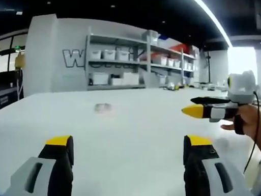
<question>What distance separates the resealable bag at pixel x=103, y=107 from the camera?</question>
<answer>1.5 feet</answer>
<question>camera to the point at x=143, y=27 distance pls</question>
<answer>10.6 feet</answer>
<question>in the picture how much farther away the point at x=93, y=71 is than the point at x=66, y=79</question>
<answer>4.7 feet</answer>
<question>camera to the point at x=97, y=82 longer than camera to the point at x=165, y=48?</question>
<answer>nope</answer>
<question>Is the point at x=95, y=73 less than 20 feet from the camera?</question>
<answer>yep</answer>
